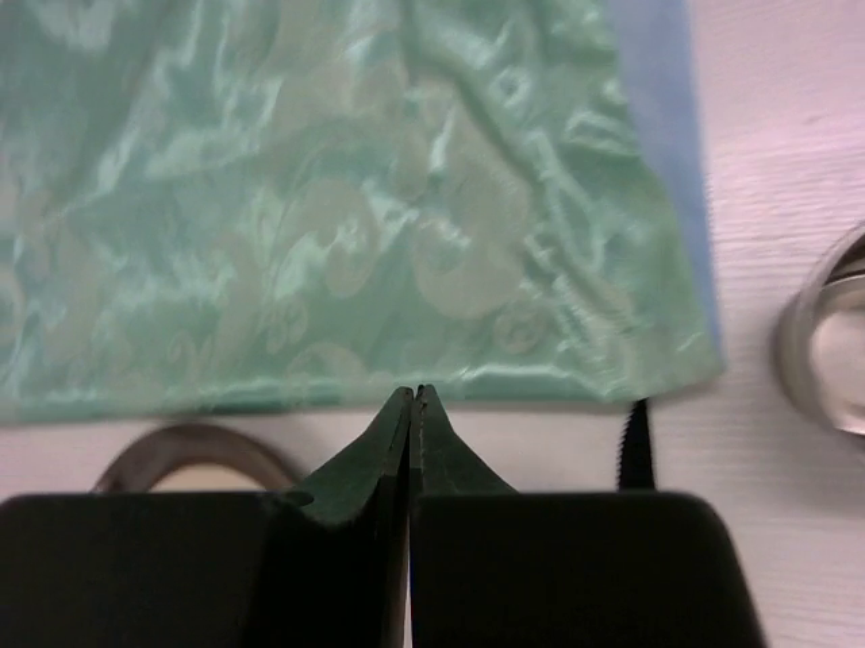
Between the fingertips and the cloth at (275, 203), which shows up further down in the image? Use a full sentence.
In the image, the fingertips appear further down.

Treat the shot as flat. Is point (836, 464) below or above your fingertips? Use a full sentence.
In the shot, point (836, 464) is below the fingertips.

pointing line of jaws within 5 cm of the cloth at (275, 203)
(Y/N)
N

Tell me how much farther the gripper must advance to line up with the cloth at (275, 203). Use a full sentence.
The cloth at (275, 203) lies ahead of the gripper tips, along the gripper axis, by 18.3 cm.

